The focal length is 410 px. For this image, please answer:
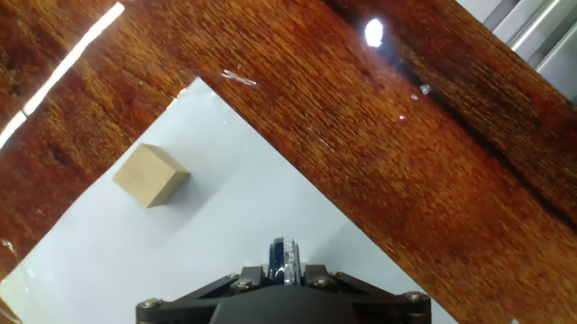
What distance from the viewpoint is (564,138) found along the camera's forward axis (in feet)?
0.91

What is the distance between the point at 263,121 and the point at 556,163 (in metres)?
0.20

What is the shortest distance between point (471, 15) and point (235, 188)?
204 mm

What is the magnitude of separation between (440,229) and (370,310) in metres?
0.18

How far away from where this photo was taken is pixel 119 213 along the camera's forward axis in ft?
0.95

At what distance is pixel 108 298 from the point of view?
0.942 ft

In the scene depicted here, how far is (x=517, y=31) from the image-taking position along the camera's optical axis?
0.932ft

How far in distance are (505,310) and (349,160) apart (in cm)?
14.4

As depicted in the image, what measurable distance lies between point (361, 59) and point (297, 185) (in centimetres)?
10.0

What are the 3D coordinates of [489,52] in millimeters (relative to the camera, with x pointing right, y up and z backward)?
(136, 73, -283)

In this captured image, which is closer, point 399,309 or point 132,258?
point 399,309

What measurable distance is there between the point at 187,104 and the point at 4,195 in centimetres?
14.8

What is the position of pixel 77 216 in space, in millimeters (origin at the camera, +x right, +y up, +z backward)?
(-152, -41, -291)

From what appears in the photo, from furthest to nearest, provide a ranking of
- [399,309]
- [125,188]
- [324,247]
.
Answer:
[324,247]
[125,188]
[399,309]

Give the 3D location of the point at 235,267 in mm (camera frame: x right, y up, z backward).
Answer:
(-39, -76, -284)

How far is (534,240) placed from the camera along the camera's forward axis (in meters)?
0.28

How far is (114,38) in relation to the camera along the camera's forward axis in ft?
0.97

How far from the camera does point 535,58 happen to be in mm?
282

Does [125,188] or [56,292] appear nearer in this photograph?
[125,188]

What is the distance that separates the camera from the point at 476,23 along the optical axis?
28.4 cm

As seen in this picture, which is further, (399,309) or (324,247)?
(324,247)

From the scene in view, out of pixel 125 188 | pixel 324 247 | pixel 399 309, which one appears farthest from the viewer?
pixel 324 247

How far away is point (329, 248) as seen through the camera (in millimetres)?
281
